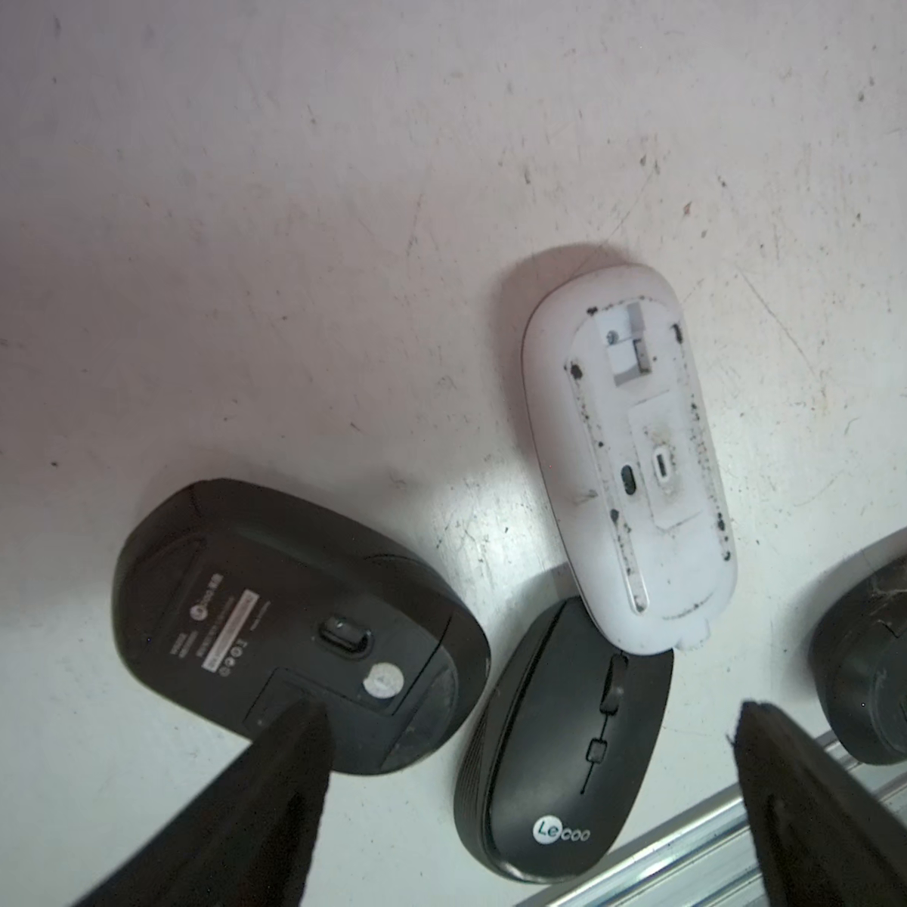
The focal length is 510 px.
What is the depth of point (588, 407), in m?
0.14
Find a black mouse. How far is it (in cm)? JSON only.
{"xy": [564, 738], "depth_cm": 16.7}
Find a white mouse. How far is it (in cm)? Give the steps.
Location: (615, 401)
Endpoints: (584, 275), (671, 648)
Apparent size = √((671 − 584)² + (648 − 275)²) = 383 px
Real size ≈ 11.0 cm
Depth = focal length × real size / apparent size = 510 × 11.0 / 383 = 14.6 cm
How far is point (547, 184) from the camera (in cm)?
15.0
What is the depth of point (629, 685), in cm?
17.1
